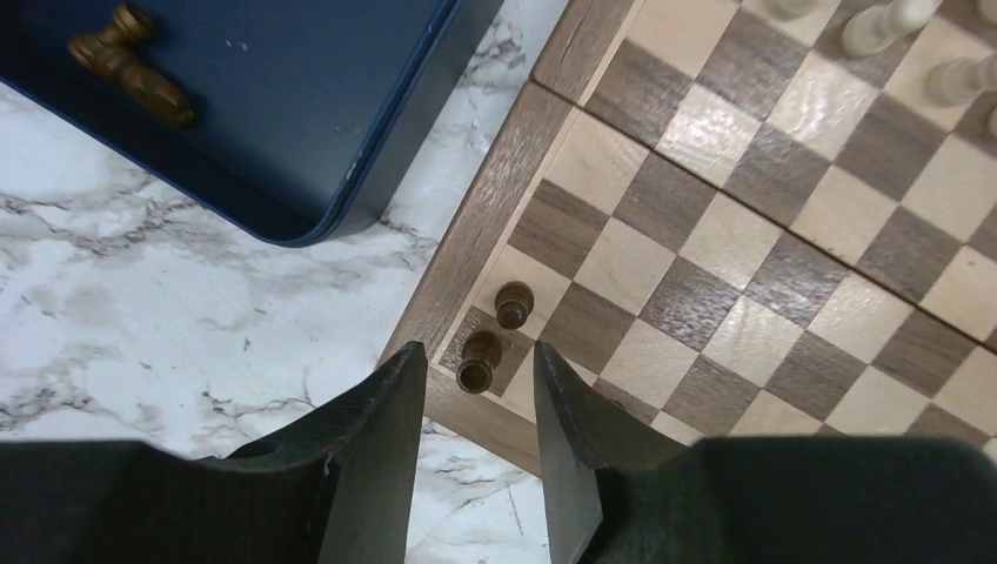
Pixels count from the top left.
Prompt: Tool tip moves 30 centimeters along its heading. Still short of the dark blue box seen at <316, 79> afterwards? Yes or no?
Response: No

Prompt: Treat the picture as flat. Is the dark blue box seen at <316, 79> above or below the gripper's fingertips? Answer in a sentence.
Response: In the picture, the dark blue box seen at <316, 79> is above the gripper's fingertips.

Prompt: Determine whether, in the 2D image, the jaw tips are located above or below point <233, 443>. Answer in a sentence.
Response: The jaw tips appear above point <233, 443> in the 2D image.

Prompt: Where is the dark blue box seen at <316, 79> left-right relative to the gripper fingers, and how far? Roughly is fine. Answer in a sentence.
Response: The left/right displacement of the dark blue box seen at <316, 79> relative to the tool tip is 7 centimeters left.

